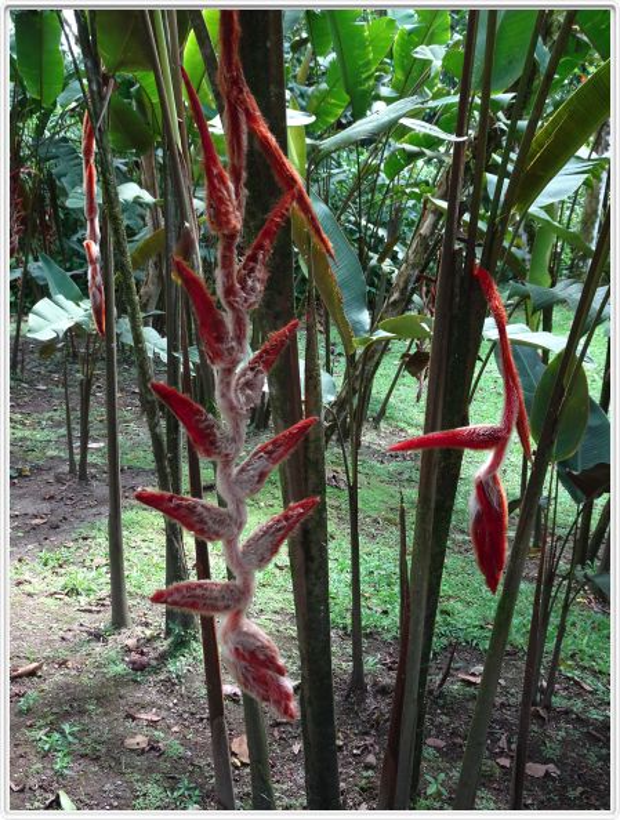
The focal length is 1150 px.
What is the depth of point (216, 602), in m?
1.17
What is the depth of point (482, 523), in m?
1.30
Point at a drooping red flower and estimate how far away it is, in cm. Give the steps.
Pixel: (495, 442)
Opposite edges: (486, 271), (489, 588)
Span in pixels = √((489 - 486)² + (588 - 271)²) = 317 px
Real span ≈ 36.0 cm
Distance = focal length · real span / span in pixels = 1150 · 36.0 / 317 = 130.6 cm
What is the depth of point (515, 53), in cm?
183.5
